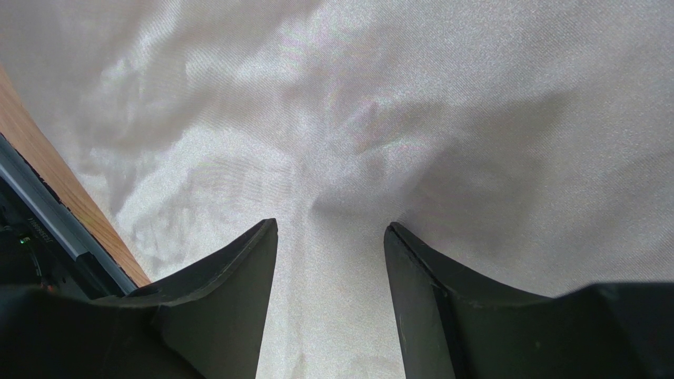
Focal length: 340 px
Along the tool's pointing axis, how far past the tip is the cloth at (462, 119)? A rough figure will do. Around 2 cm to go.
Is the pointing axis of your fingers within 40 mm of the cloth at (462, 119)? no
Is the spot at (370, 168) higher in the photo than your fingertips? Yes.
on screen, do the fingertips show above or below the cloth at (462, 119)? The fingertips appear below the cloth at (462, 119) in the photo.
